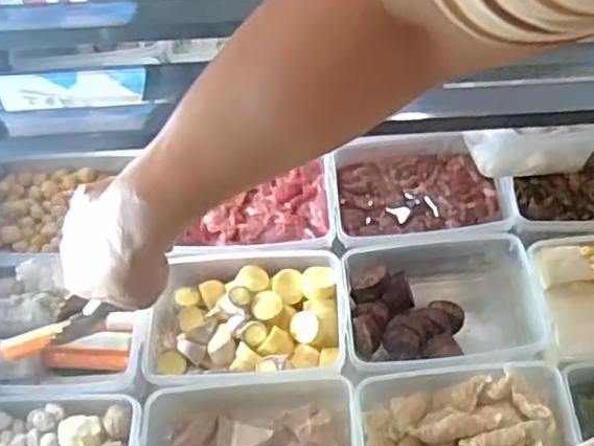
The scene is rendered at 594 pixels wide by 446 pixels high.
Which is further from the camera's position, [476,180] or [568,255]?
[476,180]

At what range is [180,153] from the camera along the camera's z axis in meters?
0.373

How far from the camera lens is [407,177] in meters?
0.727

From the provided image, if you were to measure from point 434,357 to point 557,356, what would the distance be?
11.0 cm

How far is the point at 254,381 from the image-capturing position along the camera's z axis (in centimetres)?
57.5

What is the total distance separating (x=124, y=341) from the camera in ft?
2.020

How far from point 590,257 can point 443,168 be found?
18.2 centimetres

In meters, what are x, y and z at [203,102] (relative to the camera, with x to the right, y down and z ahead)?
(-0.047, -0.060, 0.364)

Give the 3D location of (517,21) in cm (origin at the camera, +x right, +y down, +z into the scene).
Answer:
(8.8, -7.9, 27.4)

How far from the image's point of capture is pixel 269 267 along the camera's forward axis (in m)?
0.661

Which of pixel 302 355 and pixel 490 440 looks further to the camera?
pixel 302 355

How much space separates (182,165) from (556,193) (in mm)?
477

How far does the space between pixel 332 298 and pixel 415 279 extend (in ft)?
0.339

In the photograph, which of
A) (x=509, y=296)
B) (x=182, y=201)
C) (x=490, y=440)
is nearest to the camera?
(x=182, y=201)

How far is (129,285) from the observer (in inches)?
17.03

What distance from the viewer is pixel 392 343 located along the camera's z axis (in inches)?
23.91

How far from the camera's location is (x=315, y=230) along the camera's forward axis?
689mm

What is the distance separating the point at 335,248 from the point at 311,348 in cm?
10.2

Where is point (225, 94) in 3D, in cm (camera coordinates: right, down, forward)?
(-3.5, -6.3, 35.6)

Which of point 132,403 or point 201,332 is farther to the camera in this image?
point 201,332

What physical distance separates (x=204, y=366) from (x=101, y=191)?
0.219 meters

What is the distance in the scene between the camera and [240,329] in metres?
0.616

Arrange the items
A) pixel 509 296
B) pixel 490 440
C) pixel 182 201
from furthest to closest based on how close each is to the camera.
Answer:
pixel 509 296 → pixel 490 440 → pixel 182 201
